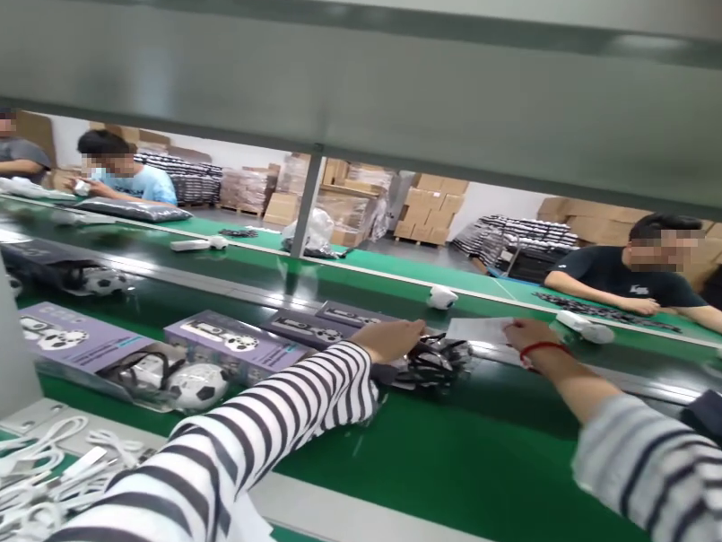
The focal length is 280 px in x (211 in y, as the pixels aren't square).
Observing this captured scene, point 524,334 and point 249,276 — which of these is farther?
point 249,276

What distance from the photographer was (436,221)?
17.818ft

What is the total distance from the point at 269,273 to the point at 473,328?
85.0 cm

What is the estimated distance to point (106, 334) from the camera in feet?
1.144

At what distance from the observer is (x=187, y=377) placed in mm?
318

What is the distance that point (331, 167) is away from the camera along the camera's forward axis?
4.104m

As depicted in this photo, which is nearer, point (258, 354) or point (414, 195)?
point (258, 354)

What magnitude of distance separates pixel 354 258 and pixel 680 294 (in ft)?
4.981

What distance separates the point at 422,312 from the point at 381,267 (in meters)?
0.519

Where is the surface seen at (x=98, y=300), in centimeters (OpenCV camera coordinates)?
(-53.4, 7.8, 54.7)

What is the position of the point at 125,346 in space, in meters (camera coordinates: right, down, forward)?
(-0.295, 0.125, 0.337)

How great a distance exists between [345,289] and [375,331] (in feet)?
2.259

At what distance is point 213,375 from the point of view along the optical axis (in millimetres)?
332

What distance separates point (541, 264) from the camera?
139.45 inches

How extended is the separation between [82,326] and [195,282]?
33.0 centimetres

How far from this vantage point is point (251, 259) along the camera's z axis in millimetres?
1113

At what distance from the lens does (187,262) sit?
38.38 inches

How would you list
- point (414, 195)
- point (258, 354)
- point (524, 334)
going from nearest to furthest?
1. point (258, 354)
2. point (524, 334)
3. point (414, 195)

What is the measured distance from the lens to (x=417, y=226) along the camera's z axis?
17.606ft

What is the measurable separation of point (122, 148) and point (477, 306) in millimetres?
1960

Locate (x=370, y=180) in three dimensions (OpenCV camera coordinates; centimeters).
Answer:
(16.8, -214.0, 507.0)

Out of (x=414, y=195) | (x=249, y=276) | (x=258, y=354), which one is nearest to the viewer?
(x=258, y=354)
